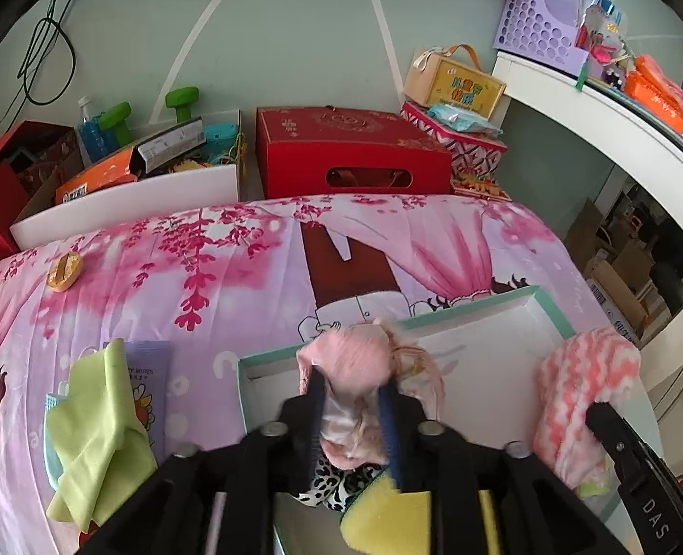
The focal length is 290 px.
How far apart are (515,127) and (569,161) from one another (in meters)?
0.443

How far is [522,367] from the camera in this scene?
0.718 ft

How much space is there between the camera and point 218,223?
30.4cm

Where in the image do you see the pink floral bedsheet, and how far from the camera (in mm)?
(236,259), 271 mm

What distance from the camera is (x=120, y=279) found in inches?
9.13

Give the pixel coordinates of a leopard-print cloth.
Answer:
[337, 485]

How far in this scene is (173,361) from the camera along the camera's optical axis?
0.620ft

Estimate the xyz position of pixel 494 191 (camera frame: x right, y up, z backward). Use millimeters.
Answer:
(334, 195, -558)

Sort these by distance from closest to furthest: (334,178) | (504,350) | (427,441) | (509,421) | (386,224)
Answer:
(427,441)
(509,421)
(504,350)
(386,224)
(334,178)

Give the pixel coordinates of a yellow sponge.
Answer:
(387,518)

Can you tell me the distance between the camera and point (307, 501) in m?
0.118

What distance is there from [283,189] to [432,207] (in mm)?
217

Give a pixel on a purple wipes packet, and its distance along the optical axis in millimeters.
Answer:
(149, 381), 163 millimeters

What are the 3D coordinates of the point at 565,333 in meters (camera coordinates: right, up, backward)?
(0.228, -0.052, -0.228)

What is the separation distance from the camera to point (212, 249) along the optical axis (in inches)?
10.85

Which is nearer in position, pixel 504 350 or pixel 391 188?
pixel 504 350

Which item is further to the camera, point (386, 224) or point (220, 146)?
point (220, 146)

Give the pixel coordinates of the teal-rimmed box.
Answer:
(547, 306)

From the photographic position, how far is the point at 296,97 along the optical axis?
557mm

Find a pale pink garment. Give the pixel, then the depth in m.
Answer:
(354, 376), 0.107 m

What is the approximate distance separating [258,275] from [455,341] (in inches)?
7.29

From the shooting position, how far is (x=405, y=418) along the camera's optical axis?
0.082 metres

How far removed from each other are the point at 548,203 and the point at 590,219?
36.9 cm
